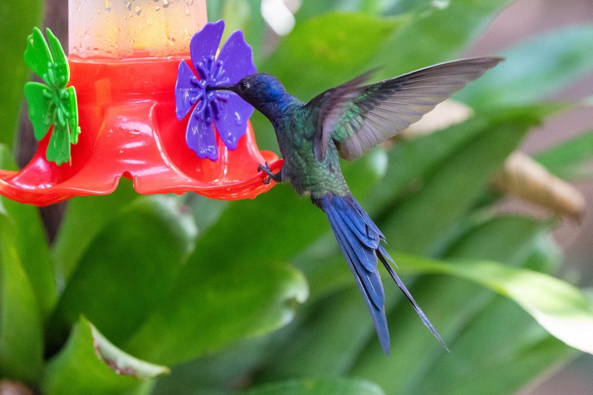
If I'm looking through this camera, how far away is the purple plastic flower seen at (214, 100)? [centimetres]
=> Around 40.1 cm.
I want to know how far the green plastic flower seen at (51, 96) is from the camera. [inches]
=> Maybe 14.7 in.
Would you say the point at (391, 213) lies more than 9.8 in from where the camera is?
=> yes
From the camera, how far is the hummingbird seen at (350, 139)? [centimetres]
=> Looks like 40.5 cm.
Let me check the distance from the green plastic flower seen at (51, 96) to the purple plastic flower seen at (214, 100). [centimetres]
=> My estimate is 7.0 cm.
